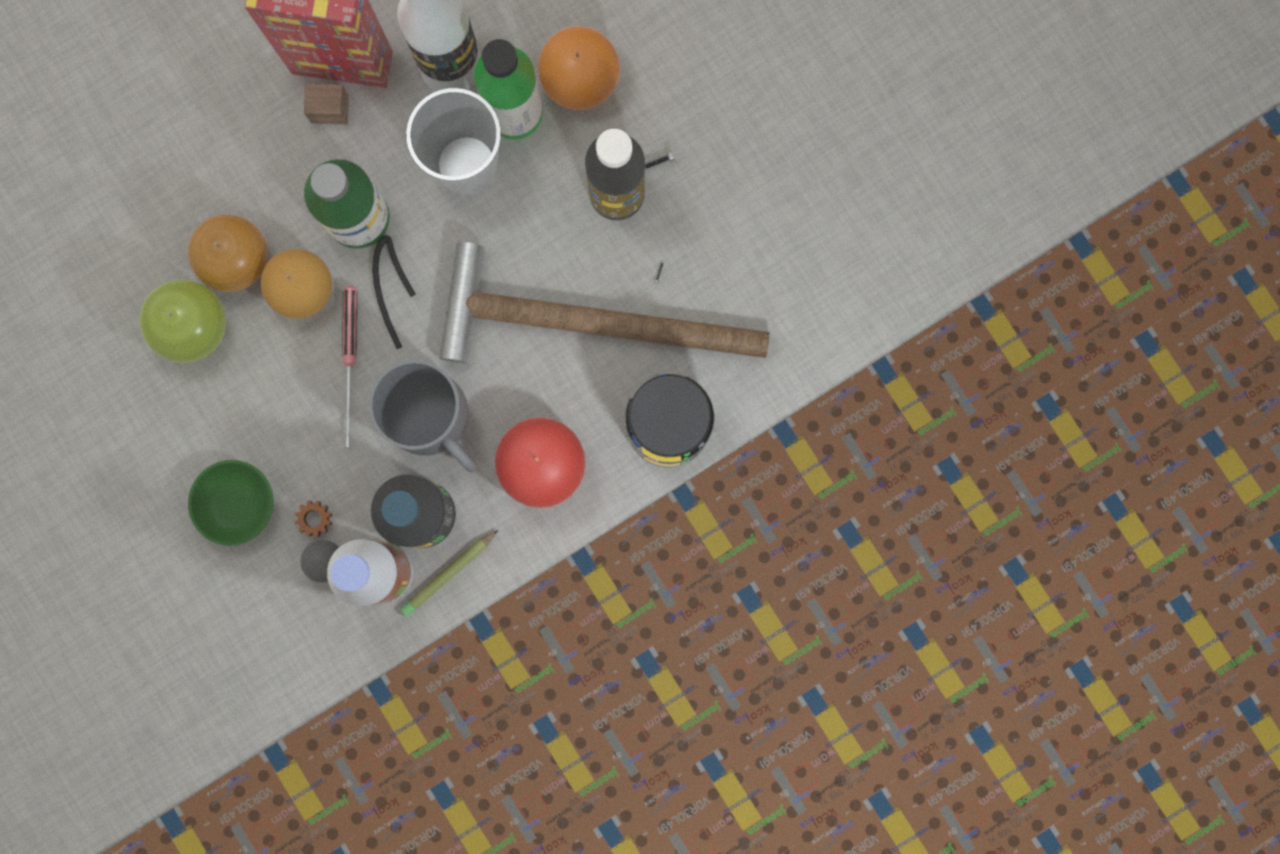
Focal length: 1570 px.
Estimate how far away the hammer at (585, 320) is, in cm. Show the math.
Real span ≈ 29.8 cm
Endpoints: (448, 300), (767, 348)
Span in pixels = sqrt((767 - 448)^2 + (348 - 300)^2) = 323 px
Distance = focal length * real span / span in pixels = 1570 * 29.8 / 323 = 144.8 cm
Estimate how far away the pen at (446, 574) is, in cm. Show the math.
Real span ≈ 11.5 cm
Endpoints: (403, 613), (497, 530)
Span in pixels = sqrt((497 - 403)^2 + (613 - 530)^2) = 125 px
Distance = focal length * real span / span in pixels = 1570 * 11.5 / 125 = 144.4 cm
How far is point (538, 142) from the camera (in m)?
1.49
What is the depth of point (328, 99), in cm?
146.1
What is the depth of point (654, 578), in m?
2.07
